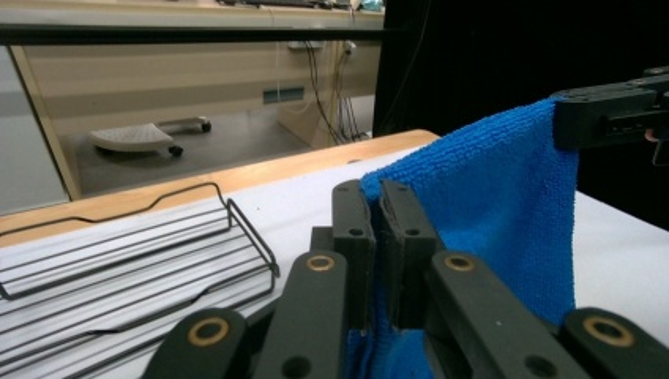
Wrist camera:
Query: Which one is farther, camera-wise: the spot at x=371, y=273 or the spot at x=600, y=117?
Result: the spot at x=600, y=117
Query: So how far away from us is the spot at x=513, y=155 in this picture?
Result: 15.6 cm
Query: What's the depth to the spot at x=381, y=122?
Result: 161.4 cm
